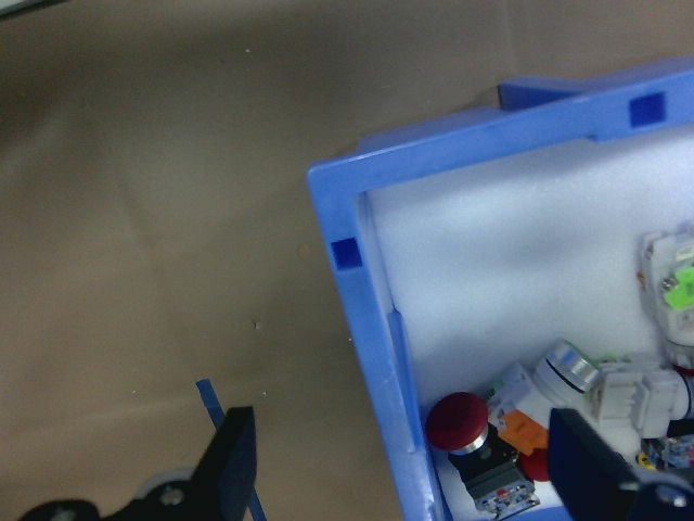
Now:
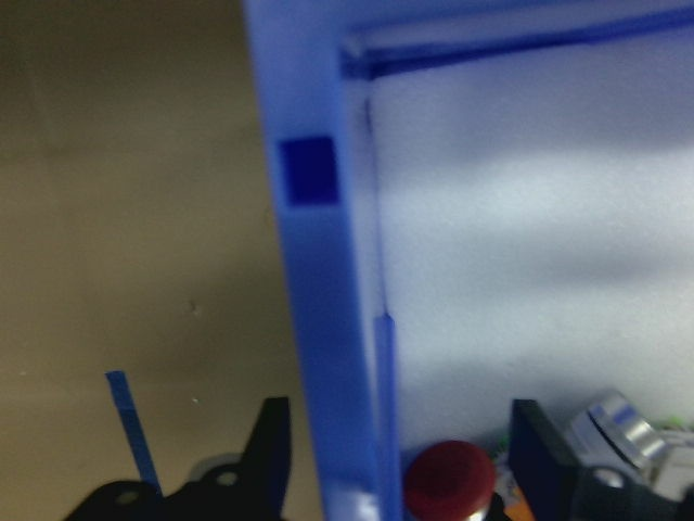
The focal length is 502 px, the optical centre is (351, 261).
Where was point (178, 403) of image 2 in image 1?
[251, 397]
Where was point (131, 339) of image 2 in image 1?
[212, 354]
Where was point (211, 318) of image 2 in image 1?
[269, 331]
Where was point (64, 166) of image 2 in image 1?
[153, 239]
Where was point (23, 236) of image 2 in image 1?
[127, 292]
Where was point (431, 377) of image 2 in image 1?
[431, 350]
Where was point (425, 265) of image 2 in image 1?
[415, 272]
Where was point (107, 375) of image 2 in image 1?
[197, 383]
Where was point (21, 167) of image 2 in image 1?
[122, 244]
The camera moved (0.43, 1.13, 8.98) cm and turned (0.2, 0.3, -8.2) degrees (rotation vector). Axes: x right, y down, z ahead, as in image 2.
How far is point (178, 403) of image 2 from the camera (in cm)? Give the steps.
Same point in image 1: (251, 397)
Lens distortion: small
Without the rotation = (251, 397) rotated by (-0.2, -0.3, 8.2) degrees = (230, 383)
Shift in x = 230 − 178 = 52 px
Pixels from centre = 230 − 351 = -121 px
Depth = (focal length × move right − pixels from centre × move ahead) ÷ shift = (502 × 0.43 − (-121) × 8.98) ÷ 52 = (215.86 − (-1086.58)) ÷ 52 = 1302.44 ÷ 52 = 25.0 cm
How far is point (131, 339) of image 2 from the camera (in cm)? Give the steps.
Same point in image 1: (212, 354)
Lens distortion: small
Without the rotation = (212, 354) rotated by (-0.2, -0.3, 8.2) degrees = (197, 335)
Shift in x = 197 − 131 = 66 px
Pixels from centre = 197 − 351 = -154 px
Depth = (focal length × move right − pixels from centre × move ahead) ÷ shift = (502 × 0.43 − (-154) × 8.98) ÷ 66 = (215.86 − (-1382.92)) ÷ 66 = 1598.78 ÷ 66 = 24.2 cm
